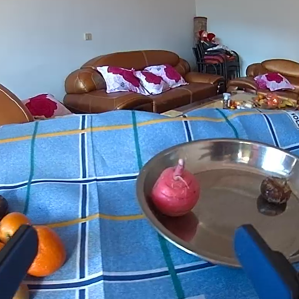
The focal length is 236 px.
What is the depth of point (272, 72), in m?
3.062
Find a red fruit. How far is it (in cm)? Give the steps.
Position in the image: (175, 193)
Edge pixels: (155, 206), (195, 177)
Size in the image = sqrt((195 - 155)^2 + (206 - 177)^2) = 49 px
Actual size: about 5.0 cm
Depth = focal length * actual size / size in the image = 236 * 5.0 / 49 = 24.1 cm
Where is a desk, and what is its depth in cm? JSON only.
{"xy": [103, 282], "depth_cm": 17.1}
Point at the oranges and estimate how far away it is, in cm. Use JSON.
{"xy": [44, 253], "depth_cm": 17.3}
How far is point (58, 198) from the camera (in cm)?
27.5
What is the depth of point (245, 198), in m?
0.265
